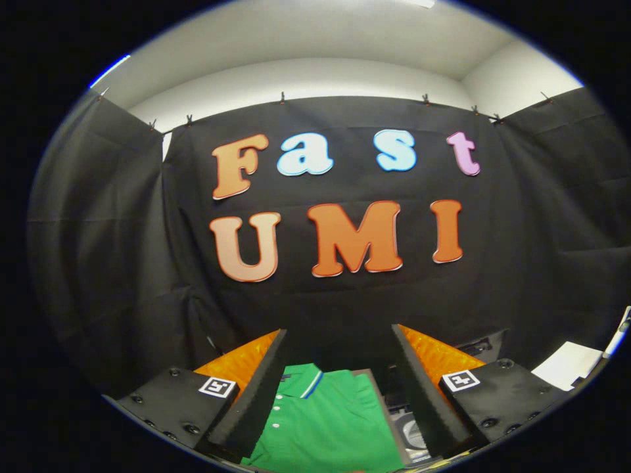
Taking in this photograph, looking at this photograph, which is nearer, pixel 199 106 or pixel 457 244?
pixel 457 244

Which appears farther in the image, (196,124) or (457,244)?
(196,124)

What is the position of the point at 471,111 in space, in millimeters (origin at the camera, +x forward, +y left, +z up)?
(888, -983, 979)

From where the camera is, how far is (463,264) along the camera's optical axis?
0.859 m

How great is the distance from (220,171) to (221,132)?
294 mm

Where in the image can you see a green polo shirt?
(325, 420)

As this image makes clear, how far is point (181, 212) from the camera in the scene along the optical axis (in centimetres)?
97.8

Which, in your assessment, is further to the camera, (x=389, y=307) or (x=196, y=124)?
(x=196, y=124)

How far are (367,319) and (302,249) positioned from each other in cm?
46.2

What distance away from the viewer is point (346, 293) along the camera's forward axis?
0.894 meters

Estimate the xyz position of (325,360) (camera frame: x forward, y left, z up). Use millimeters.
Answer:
(927, -35, -721)

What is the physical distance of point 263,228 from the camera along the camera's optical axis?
0.930m

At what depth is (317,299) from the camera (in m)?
0.910

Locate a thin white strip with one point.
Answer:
(622, 328)

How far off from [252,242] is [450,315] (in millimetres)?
1038

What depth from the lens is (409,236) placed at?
0.882 m

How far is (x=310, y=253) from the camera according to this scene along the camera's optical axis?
908mm

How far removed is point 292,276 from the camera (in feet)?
3.016

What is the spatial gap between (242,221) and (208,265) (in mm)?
313
